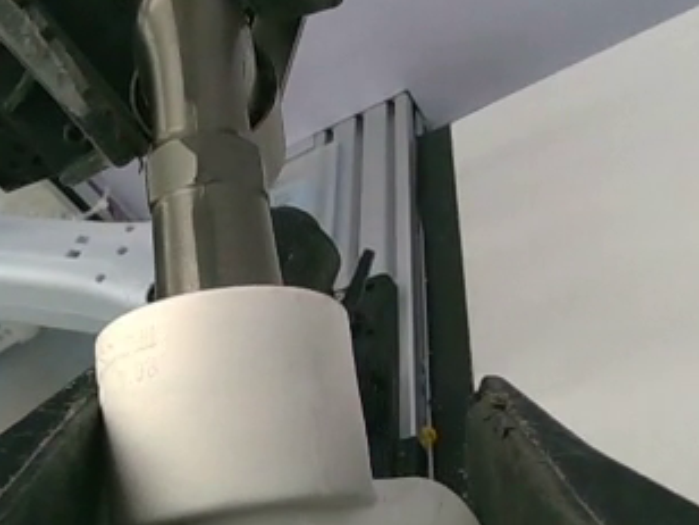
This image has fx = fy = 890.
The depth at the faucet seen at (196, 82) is 13.9 cm.
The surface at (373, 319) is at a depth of 54.8 cm.
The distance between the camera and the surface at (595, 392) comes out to 44.2 cm.
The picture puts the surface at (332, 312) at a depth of 12.7 cm.
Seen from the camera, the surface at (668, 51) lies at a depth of 58.8 cm.
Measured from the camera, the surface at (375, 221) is 63.6 cm away.
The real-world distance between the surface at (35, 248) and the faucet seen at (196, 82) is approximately 35.9 cm.
